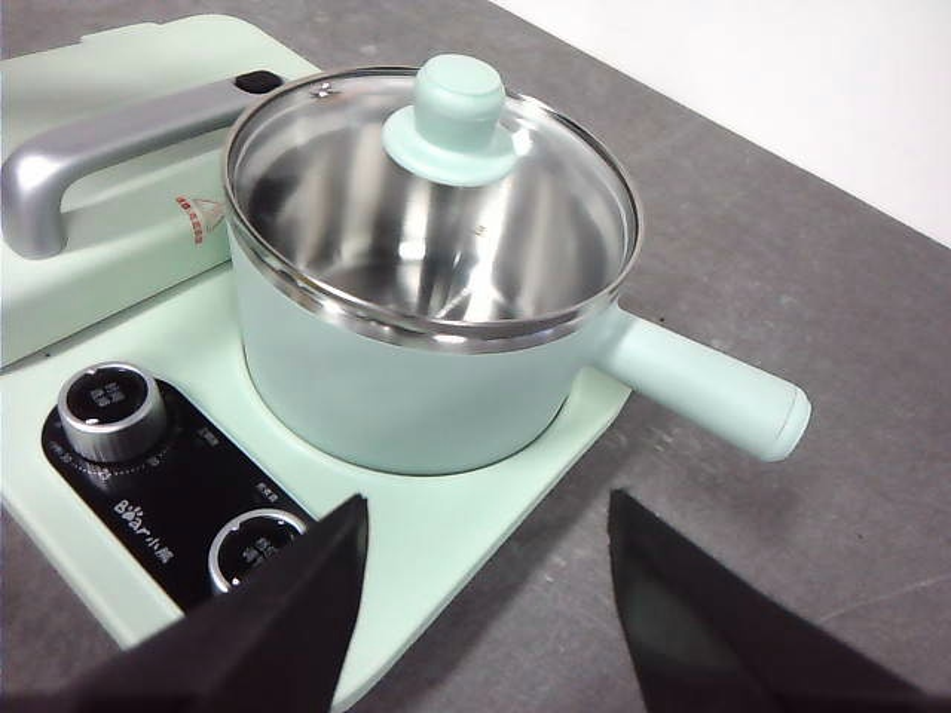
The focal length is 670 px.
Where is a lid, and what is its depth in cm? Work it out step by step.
Position in the image: (351, 193)
Opposite edges: (237, 238), (627, 181)
Apparent span = sqrt((627 - 237)^2 + (238 - 181)^2) = 394 px
Real span ≈ 15.3 cm
Depth = focal length * real span / apparent span = 670 * 15.3 / 394 = 26.0 cm
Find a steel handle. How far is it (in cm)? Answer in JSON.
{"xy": [64, 155], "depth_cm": 24.9}
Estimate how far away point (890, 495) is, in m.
0.389
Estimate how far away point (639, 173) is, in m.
0.573
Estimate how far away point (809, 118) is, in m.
0.612
